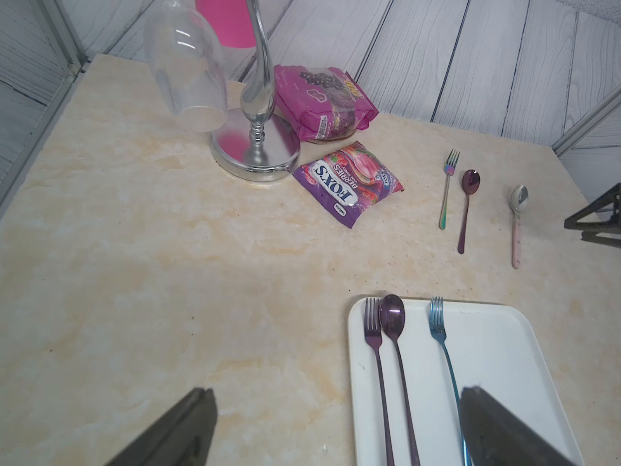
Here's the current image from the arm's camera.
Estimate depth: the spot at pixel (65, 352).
26 centimeters

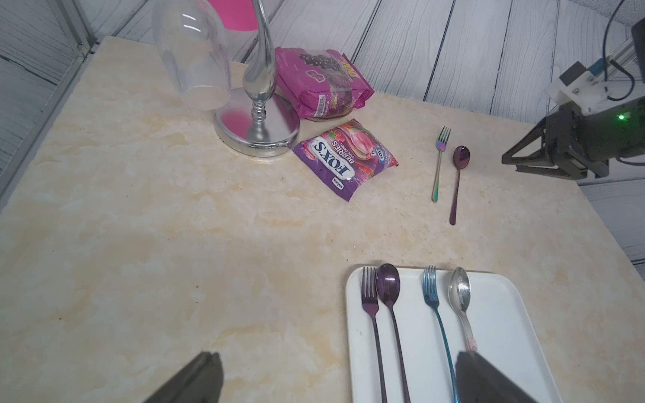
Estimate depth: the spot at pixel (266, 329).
29 centimeters

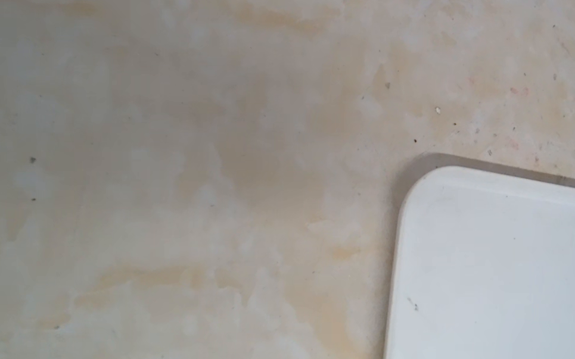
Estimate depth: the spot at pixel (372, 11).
24 centimeters

